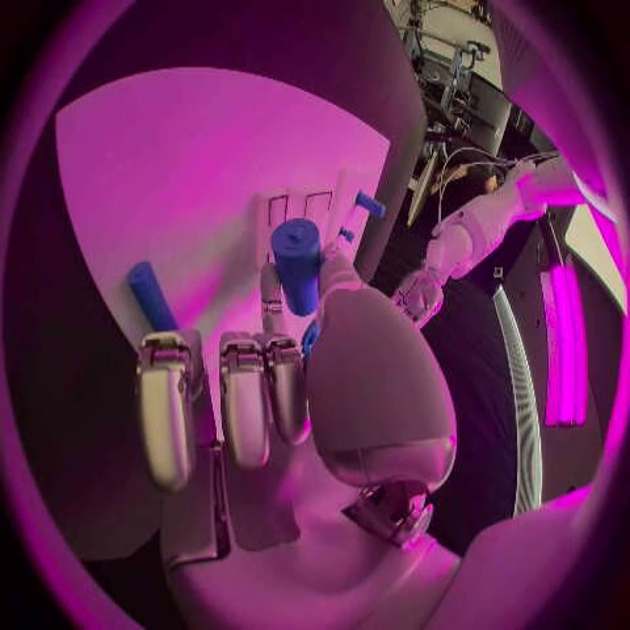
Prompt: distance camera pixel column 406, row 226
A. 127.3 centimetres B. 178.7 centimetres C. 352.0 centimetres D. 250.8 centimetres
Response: B

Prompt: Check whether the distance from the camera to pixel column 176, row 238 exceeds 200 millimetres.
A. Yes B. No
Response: B

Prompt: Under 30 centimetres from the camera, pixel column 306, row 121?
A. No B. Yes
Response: B

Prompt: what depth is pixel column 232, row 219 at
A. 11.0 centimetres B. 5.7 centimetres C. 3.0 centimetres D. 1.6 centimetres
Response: A

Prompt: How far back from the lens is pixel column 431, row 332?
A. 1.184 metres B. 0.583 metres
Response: A

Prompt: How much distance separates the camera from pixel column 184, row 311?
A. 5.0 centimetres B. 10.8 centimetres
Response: B

